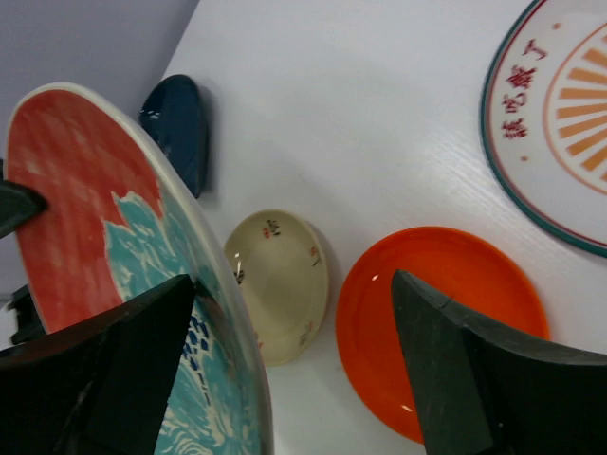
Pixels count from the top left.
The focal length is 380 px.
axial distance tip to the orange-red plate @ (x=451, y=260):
73 mm
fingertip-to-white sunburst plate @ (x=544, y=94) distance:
218 mm
